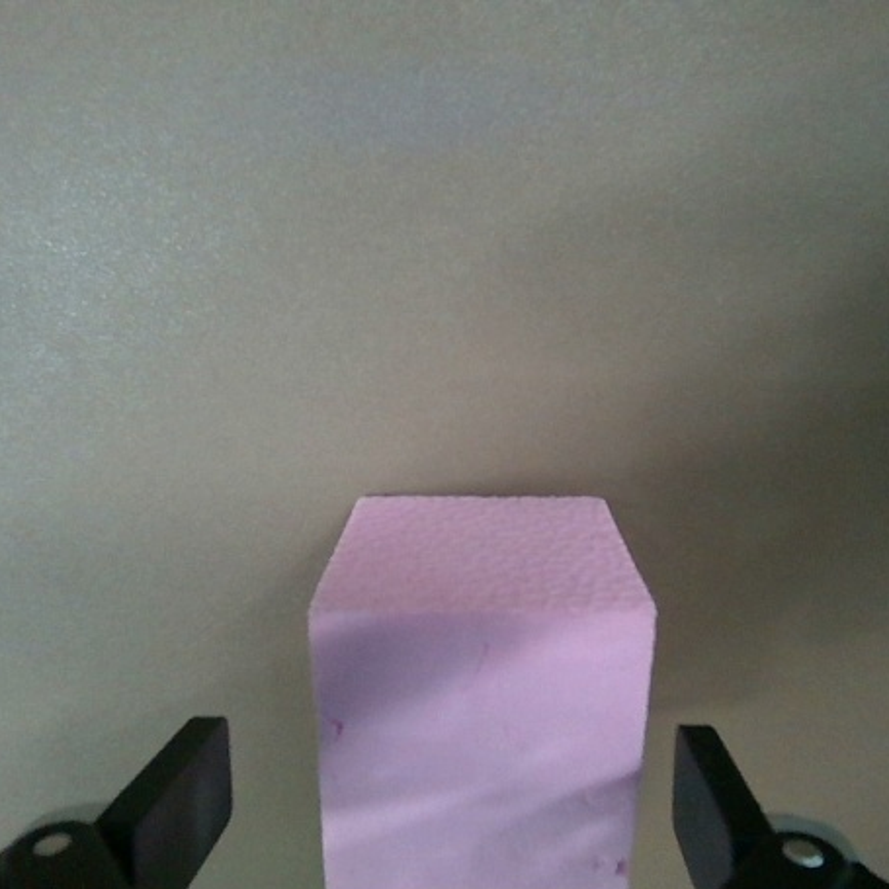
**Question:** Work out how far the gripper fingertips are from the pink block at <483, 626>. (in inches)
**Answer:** approximately 2.1 inches

